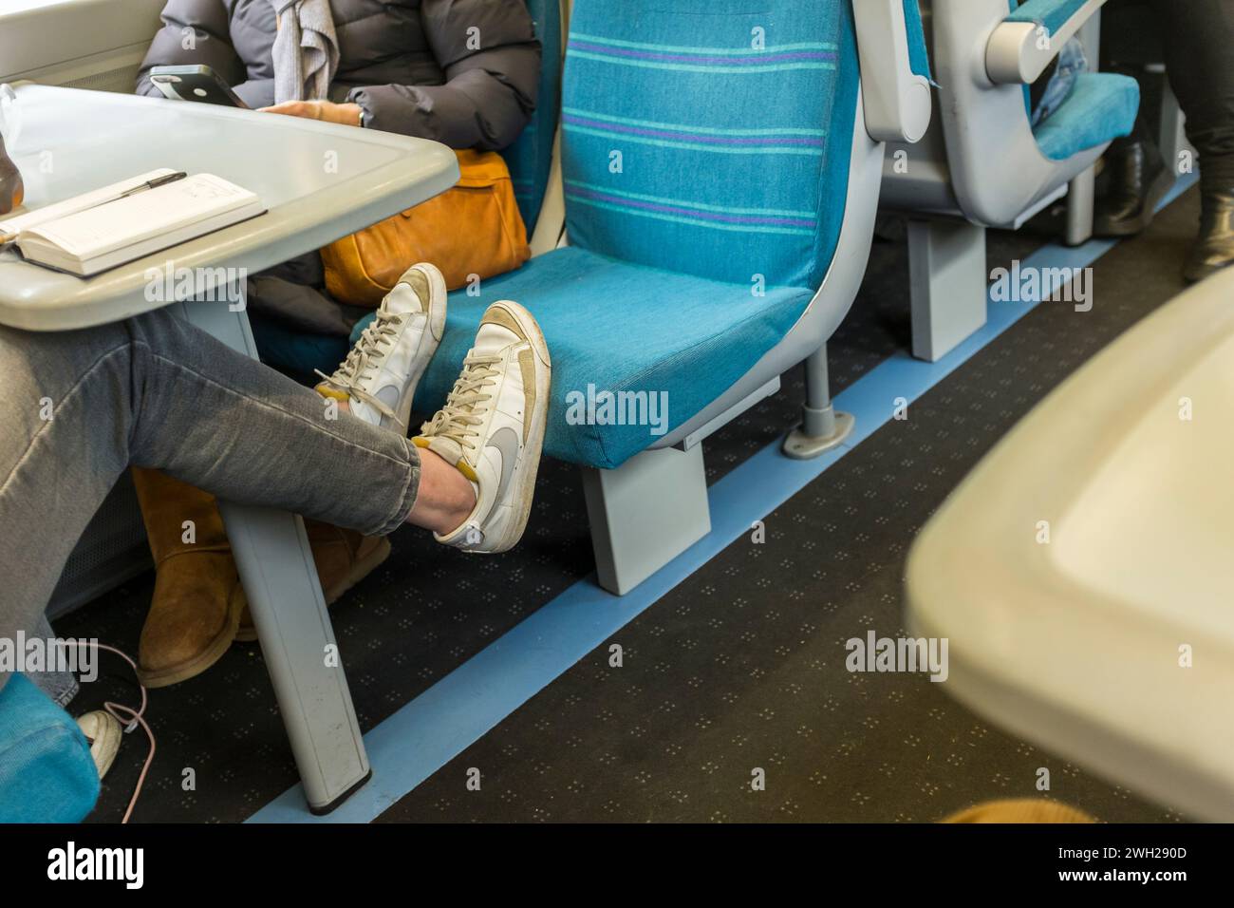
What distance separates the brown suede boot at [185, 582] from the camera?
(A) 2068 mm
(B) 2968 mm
A
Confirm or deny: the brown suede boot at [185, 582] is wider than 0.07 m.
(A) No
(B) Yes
B
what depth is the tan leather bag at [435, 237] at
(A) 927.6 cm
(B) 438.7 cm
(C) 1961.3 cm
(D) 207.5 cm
D
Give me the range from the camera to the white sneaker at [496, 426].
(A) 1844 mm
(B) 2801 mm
A
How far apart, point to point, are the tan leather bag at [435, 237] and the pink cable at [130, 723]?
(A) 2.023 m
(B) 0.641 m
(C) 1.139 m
B
